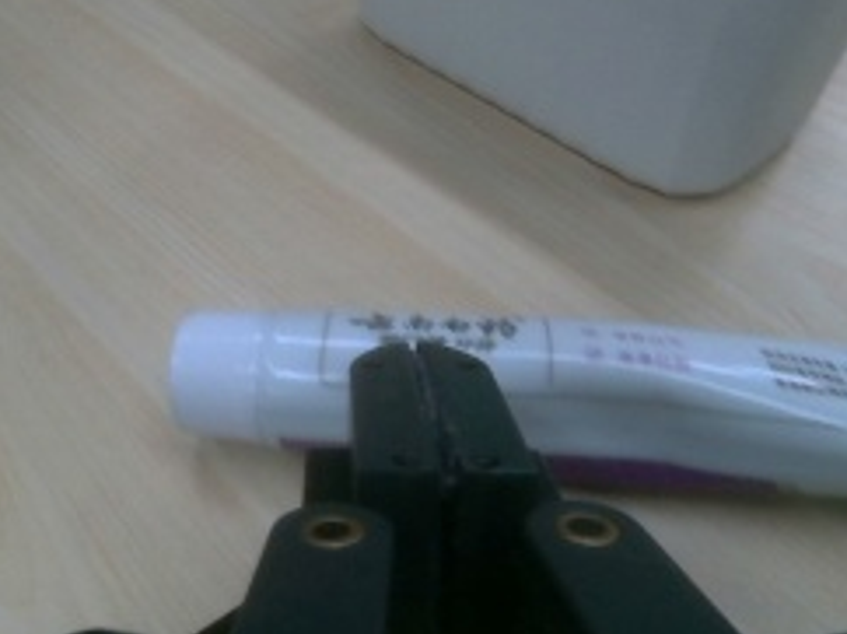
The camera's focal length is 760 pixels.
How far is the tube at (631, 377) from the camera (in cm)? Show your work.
Physical size ~ 2.7 cm
Endpoints: (624, 459), (637, 323)
Apparent size = sqrt((637 - 624)**2 + (459 - 323)**2) = 137 px
Depth = focal length * physical size / apparent size = 760 * 2.7 / 137 = 15.0 cm
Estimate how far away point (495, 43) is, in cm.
21.5
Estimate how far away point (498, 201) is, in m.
0.21
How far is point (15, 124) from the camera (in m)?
0.25
